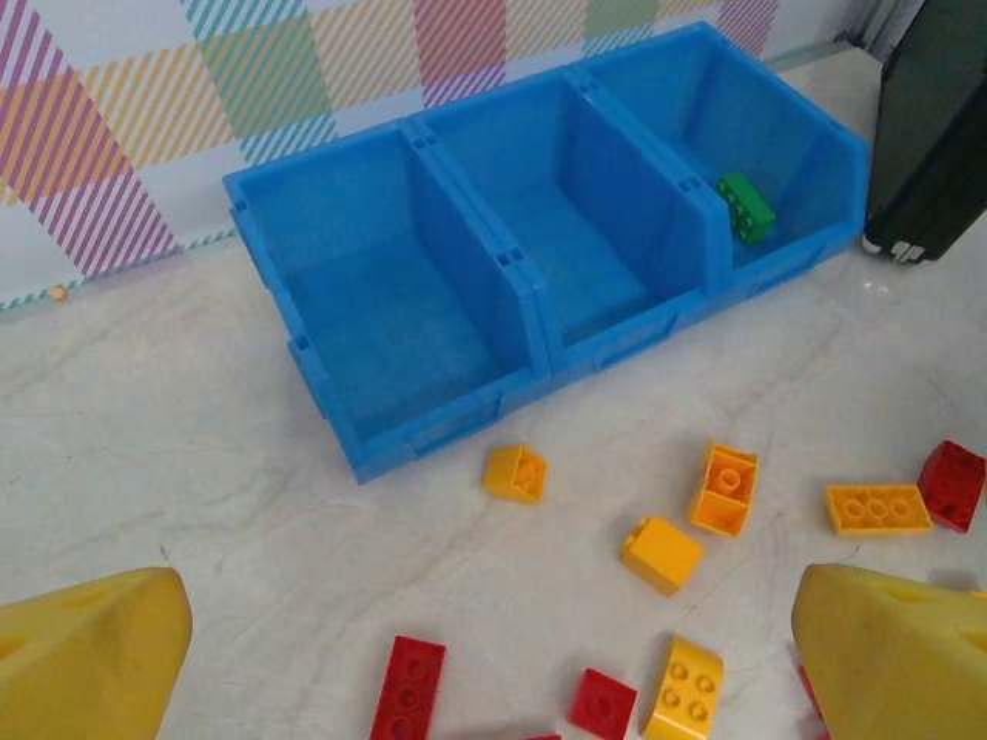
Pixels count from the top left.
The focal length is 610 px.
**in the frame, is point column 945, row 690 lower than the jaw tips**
Yep

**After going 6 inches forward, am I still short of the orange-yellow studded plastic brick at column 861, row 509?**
Yep

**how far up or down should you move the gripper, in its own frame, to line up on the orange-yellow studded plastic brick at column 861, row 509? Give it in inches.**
Down by 7.6 inches

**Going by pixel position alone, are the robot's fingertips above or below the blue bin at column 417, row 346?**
Below

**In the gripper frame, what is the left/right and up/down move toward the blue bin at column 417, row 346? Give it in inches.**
Left by 2.2 inches, down by 5.1 inches

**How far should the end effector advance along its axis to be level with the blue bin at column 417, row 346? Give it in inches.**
15.5 inches

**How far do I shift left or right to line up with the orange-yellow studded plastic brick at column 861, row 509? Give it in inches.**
Right by 10.2 inches

